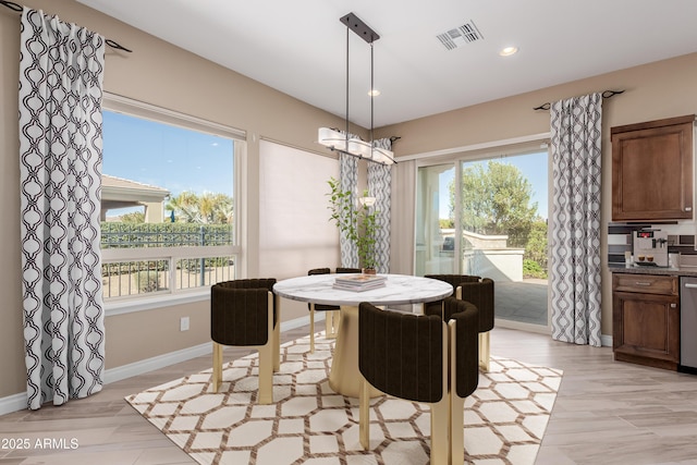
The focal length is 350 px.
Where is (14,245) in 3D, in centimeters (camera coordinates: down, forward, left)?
(9, 232, 220)

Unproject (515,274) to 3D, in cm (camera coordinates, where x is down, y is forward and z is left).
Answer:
(54, 448, -213)

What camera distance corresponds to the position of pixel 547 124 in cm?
405

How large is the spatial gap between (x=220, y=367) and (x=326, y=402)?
827mm

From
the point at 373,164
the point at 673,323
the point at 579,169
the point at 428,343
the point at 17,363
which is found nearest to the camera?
the point at 428,343

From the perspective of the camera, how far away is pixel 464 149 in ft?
15.3

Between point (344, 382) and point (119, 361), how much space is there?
1.83 meters

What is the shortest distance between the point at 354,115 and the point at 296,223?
1815 mm

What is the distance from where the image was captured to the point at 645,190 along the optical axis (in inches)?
130

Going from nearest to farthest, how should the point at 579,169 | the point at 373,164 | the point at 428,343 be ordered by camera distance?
the point at 428,343, the point at 579,169, the point at 373,164

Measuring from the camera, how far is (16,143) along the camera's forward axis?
232 cm

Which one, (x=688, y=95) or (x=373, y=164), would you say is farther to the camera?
(x=373, y=164)

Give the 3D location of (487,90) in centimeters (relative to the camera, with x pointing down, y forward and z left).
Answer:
(-166, 411, -162)

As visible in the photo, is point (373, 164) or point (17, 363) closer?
point (17, 363)

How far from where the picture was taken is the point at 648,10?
263 cm

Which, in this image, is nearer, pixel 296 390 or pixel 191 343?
pixel 296 390

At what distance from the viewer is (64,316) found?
2.37 m

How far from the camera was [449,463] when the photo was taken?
1.68 meters

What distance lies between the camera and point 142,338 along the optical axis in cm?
296

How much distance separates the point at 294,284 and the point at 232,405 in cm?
90

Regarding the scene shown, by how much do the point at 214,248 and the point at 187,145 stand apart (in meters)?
1.06

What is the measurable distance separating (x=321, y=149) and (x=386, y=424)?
139 inches

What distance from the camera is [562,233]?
3875mm
